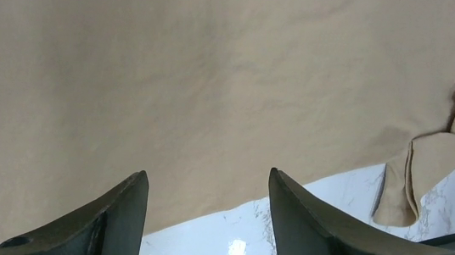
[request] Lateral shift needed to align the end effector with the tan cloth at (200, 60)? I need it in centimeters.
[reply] 0.5 to the left
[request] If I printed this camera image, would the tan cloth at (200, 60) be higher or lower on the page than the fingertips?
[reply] higher
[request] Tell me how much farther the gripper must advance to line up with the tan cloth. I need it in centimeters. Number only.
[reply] 11.9
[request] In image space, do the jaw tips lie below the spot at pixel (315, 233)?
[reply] no
